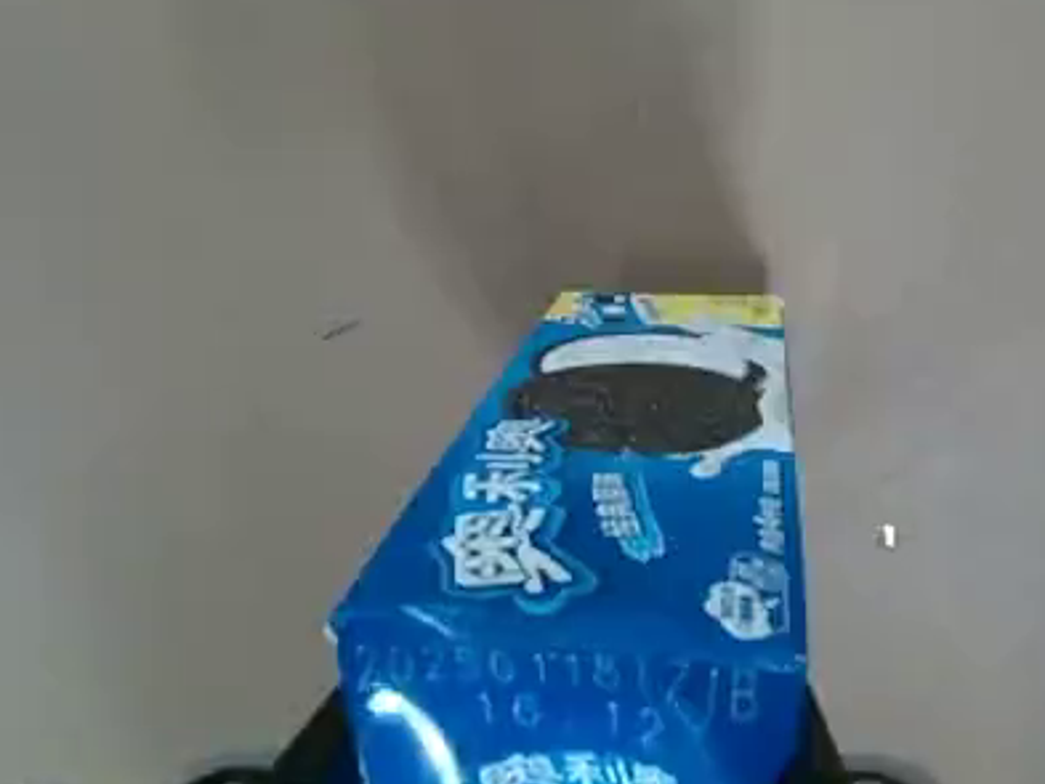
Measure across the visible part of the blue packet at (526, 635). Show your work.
Actual span ≈ 5.2 cm
Endpoints: (331, 635), (804, 635)
Span in pixels = 804 − 331 = 473 px
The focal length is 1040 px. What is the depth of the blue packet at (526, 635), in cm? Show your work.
Depth = focal length × actual span / span in pixels = 1040 × 5.2 / 473 = 11.4 cm
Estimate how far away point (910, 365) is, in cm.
29.3
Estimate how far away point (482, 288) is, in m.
0.29
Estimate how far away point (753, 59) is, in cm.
26.8
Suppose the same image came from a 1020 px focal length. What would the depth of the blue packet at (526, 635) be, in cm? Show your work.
Depth = focal length × actual span / span in pixels = 1020 × 5.2 / 473 = 11.2 cm
